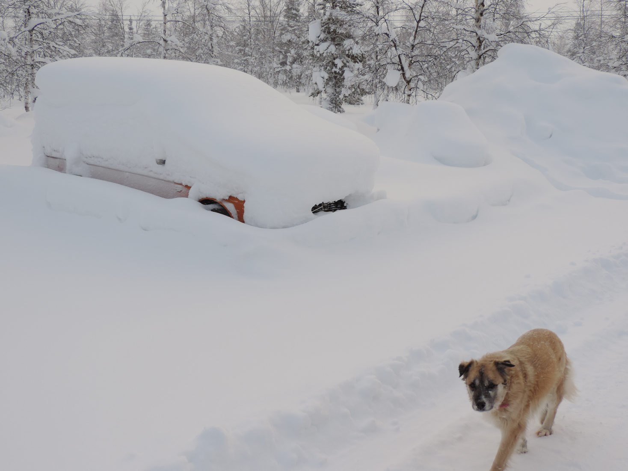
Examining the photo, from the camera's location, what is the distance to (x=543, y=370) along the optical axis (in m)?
2.49

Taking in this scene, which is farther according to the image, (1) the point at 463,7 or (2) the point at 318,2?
(2) the point at 318,2

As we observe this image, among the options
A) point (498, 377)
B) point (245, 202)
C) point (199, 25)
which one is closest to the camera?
point (498, 377)

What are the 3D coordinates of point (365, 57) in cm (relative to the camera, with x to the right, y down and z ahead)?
(245, -847, 2023)

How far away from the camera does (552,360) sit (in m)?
2.56

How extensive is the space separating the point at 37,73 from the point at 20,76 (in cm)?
1620

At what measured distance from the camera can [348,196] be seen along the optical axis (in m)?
5.71

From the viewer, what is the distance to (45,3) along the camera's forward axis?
19141 mm

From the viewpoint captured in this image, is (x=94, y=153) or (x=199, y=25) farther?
(x=199, y=25)

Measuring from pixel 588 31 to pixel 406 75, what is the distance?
2046 centimetres

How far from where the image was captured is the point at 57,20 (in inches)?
718

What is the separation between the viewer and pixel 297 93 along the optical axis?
3569 centimetres

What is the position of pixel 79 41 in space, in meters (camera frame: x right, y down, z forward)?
(-14.06, -11.61, 25.53)

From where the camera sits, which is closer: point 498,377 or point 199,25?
point 498,377

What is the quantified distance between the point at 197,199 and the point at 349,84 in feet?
46.1

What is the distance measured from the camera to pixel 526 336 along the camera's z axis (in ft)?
8.97

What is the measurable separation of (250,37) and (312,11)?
1255cm

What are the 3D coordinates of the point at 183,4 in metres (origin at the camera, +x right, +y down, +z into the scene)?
(-6.09, -10.81, 19.91)

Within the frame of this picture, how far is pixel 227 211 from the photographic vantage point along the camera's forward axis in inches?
199

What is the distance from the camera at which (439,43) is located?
51.2ft

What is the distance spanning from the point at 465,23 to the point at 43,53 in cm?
1827

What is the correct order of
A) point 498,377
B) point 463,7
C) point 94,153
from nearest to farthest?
point 498,377, point 94,153, point 463,7

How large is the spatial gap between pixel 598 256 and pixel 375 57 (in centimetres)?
1312
